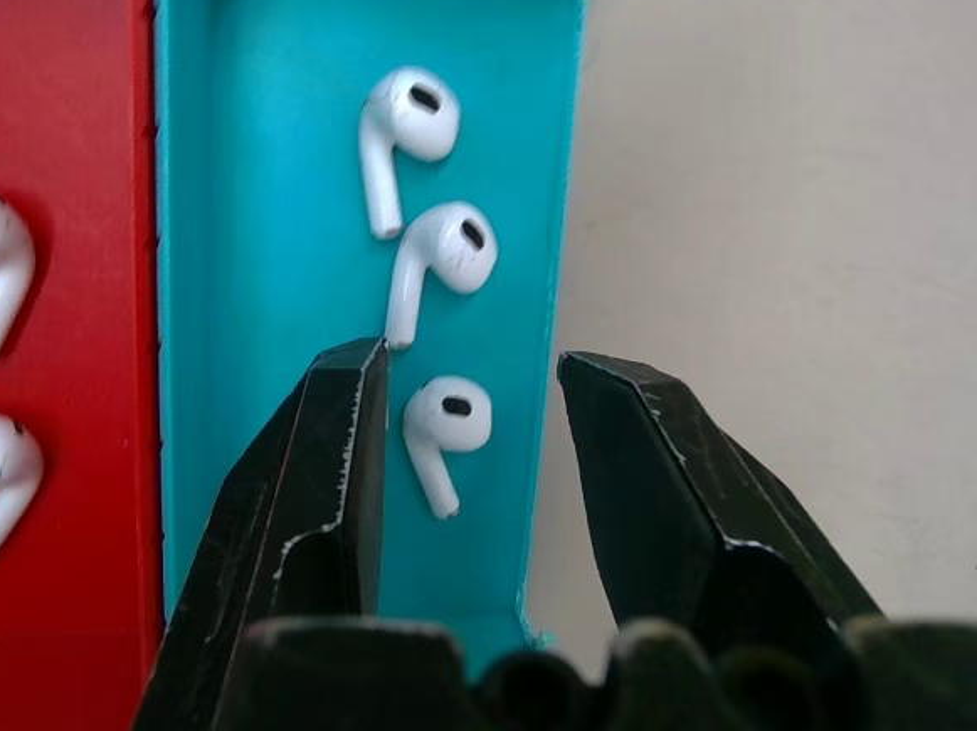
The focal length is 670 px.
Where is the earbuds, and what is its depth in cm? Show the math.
Location: (443, 427)
Edge pixels: (421, 482), (465, 381)
Apparent size = √((465 - 421)² + (482 - 381)²) = 110 px
Real size ≈ 2.2 cm
Distance = focal length · real size / apparent size = 670 · 2.2 / 110 = 13.4 cm
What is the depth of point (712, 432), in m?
0.072
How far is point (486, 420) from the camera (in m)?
0.132
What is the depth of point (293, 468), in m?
0.066
